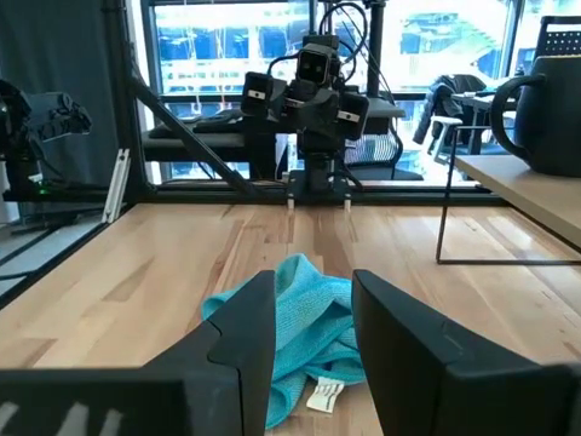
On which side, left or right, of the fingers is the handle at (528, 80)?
right
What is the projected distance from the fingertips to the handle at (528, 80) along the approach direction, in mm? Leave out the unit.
282
